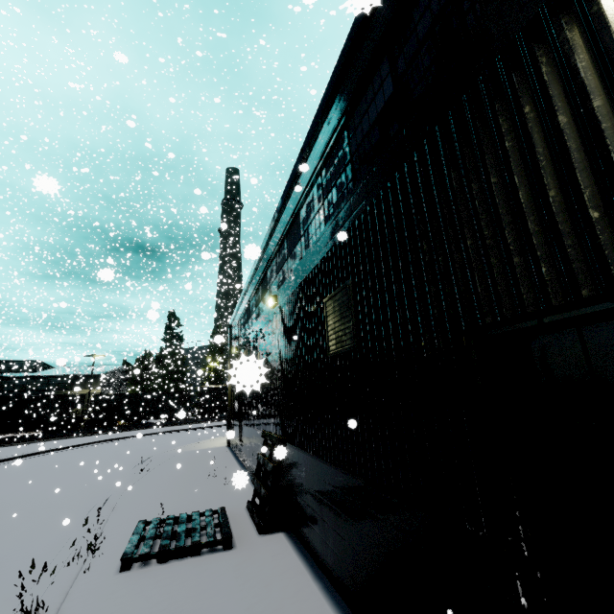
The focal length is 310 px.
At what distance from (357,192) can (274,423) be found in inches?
258

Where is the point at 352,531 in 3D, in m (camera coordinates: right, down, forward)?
(0.62, 3.04, 4.15)

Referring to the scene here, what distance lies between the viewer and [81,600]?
4.67 meters

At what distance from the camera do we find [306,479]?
233 inches

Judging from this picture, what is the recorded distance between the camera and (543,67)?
2.02 meters

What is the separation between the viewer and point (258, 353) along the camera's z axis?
436 inches

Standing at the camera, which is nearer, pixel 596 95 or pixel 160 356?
pixel 596 95

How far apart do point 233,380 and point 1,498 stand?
1636 cm

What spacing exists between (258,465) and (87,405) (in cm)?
4435

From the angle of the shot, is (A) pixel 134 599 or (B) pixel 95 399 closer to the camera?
(A) pixel 134 599

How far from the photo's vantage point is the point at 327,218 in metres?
5.85

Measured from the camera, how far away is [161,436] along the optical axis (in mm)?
29297

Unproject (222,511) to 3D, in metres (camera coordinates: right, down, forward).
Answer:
(-2.06, 4.98, 7.46)

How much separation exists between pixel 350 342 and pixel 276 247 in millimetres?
5762

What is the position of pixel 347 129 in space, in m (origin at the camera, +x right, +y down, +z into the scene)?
(0.69, -2.98, 5.16)

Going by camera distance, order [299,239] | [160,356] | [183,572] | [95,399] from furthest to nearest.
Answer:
[160,356], [95,399], [299,239], [183,572]

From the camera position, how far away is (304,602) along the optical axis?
4348mm

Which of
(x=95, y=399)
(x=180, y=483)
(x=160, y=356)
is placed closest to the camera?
(x=180, y=483)

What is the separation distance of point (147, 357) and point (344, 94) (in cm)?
6885

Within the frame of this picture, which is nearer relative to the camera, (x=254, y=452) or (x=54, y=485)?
(x=254, y=452)

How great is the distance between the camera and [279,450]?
4285 mm

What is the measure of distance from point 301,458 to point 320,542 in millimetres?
1444

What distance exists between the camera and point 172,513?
8117 millimetres
